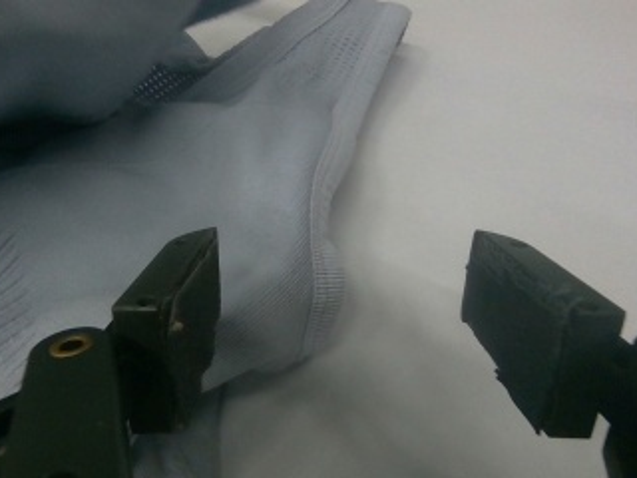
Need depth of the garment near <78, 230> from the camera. Somewhere near 17.0 centimeters.
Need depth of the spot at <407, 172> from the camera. Somewhere near 19.6 centimeters.
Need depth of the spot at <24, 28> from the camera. Somewhere near 14.0 centimeters.
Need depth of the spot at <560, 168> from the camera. Somewhere near 19.5 centimeters.
